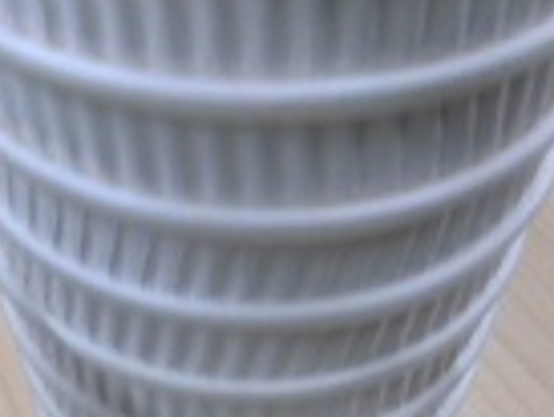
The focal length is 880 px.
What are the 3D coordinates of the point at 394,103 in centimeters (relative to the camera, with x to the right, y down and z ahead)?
(0.9, -0.9, 7.4)

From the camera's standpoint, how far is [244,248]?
86 mm

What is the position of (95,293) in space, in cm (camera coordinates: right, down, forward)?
(-2.0, 0.9, 9.5)

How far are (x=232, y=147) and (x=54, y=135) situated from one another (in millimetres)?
17

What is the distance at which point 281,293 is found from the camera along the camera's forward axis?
0.091 metres

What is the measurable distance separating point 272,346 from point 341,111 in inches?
1.37

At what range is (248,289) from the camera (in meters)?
0.091

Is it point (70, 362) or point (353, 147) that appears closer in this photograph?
point (353, 147)

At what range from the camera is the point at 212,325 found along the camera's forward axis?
0.309 ft

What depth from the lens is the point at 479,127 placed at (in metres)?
0.083

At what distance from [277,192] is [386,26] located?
0.018 m

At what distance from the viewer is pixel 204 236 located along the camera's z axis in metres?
0.084

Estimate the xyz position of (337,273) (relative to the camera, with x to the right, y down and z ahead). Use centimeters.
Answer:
(0.6, 0.7, 9.1)

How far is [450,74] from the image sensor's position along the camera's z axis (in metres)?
0.075

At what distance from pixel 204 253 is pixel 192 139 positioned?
0.015 m

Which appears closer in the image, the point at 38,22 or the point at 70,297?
the point at 38,22

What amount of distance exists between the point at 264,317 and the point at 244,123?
2.7 cm

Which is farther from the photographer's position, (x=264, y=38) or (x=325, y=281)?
(x=325, y=281)

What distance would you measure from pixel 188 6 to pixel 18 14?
0.052ft

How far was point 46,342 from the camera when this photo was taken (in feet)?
0.365

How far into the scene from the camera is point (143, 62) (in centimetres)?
7.1
